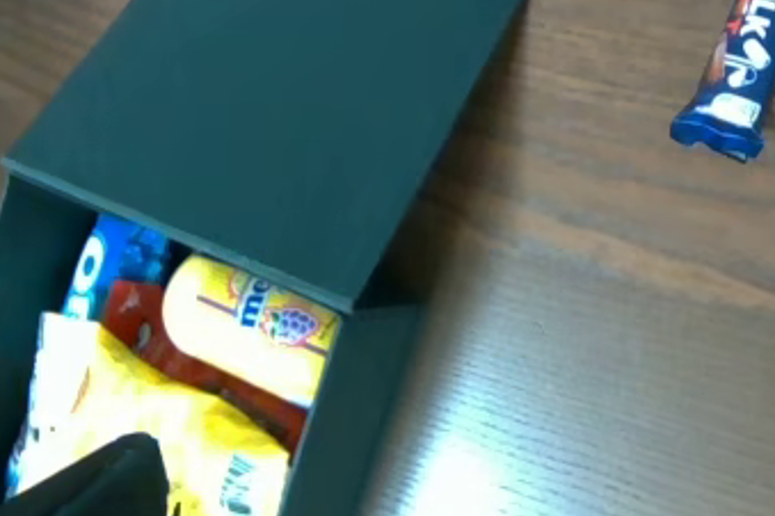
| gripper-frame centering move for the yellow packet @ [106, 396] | Left by 18 cm; down by 15 cm |
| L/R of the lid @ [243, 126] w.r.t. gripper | Left |
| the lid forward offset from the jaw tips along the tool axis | 25 cm |
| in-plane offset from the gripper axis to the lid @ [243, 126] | Left by 11 cm; down by 3 cm |
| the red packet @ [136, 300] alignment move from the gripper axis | Left by 18 cm; down by 13 cm |
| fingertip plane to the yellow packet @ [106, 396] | 21 cm |
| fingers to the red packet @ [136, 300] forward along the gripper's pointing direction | 26 cm |
